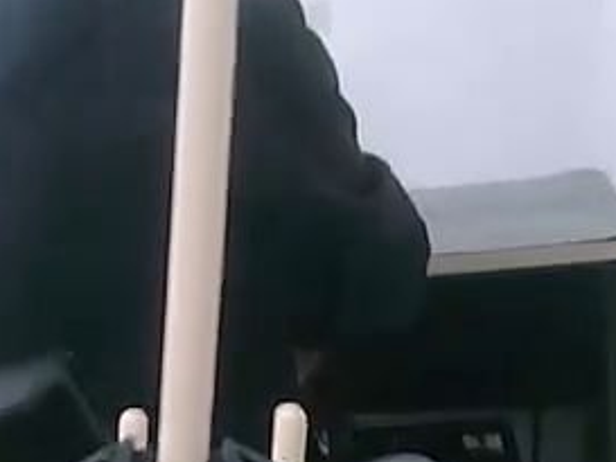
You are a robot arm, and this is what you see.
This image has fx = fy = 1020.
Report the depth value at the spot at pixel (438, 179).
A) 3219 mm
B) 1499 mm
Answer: B)
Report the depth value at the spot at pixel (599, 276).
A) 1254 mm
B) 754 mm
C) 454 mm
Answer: A)
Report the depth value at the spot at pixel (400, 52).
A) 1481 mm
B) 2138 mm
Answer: A)
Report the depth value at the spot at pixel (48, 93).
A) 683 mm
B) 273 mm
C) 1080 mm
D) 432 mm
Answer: A)
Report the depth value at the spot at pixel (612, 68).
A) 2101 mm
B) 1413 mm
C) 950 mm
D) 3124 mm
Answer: B)
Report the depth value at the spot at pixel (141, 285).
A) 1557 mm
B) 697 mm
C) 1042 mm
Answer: B)
